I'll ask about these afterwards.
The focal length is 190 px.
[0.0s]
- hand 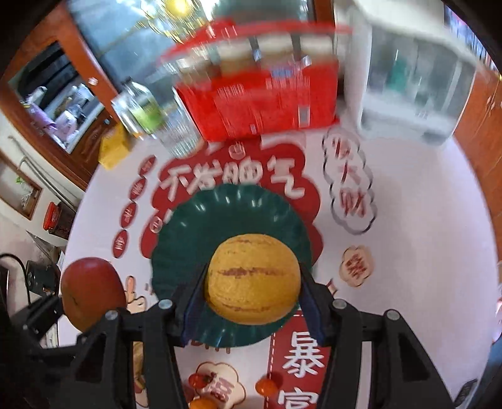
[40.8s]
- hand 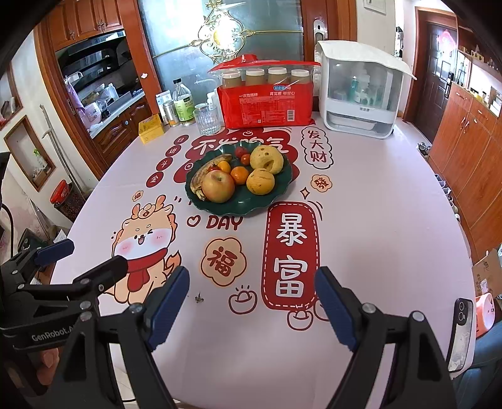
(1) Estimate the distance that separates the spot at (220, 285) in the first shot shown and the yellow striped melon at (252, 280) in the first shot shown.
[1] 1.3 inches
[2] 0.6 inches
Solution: 2
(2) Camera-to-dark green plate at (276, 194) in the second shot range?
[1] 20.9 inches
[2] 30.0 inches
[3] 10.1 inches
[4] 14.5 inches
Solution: 4
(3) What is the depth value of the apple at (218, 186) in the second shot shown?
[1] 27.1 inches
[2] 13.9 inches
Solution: 2
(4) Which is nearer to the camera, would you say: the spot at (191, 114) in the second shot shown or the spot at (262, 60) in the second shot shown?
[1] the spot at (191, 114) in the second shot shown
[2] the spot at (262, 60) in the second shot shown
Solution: 2
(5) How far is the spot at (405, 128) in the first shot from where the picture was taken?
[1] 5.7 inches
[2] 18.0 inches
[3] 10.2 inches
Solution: 3
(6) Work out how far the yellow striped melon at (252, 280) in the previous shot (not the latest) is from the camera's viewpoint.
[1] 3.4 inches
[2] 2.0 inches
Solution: 1
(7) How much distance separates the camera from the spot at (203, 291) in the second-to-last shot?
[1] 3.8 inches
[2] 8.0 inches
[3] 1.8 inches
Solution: 1
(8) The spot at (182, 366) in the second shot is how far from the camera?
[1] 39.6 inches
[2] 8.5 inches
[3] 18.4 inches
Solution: 2
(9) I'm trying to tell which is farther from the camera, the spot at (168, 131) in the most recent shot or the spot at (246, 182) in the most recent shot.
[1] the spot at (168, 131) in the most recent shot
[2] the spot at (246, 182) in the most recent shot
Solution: 1
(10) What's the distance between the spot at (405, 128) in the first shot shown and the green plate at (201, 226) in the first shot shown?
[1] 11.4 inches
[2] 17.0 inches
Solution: 2
